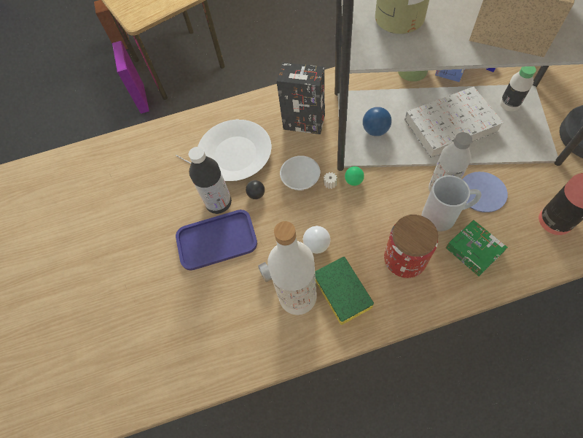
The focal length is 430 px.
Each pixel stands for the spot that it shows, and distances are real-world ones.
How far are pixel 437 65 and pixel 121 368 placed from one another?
0.797 metres

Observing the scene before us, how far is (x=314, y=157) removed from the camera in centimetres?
101.9

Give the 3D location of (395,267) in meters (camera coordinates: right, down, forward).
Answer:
(0.202, 0.094, 0.839)

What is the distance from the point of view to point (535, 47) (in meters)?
0.710

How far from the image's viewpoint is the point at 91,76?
255.7cm

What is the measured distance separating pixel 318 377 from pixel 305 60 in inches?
68.16

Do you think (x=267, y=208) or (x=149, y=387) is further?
(x=267, y=208)

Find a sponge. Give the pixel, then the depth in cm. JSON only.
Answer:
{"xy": [343, 290], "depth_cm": 83.3}

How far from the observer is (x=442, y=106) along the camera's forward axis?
3.314 ft

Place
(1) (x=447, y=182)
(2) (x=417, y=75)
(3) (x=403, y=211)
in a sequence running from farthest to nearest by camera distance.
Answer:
(2) (x=417, y=75)
(3) (x=403, y=211)
(1) (x=447, y=182)

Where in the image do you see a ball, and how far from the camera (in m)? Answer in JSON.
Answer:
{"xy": [354, 176], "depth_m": 0.940}

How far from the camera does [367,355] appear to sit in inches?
67.39

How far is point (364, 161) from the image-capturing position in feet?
3.260

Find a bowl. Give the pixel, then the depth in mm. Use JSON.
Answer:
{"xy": [299, 172], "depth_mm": 997}

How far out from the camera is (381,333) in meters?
0.821

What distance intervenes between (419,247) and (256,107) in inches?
22.45

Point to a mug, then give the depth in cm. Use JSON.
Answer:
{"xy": [450, 195], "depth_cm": 89.7}

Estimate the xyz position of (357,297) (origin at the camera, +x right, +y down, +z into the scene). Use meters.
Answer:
(0.126, 0.150, 0.825)

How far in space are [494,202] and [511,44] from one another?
0.335 m

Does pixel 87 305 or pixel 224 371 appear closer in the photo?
pixel 224 371

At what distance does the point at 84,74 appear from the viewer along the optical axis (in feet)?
8.422
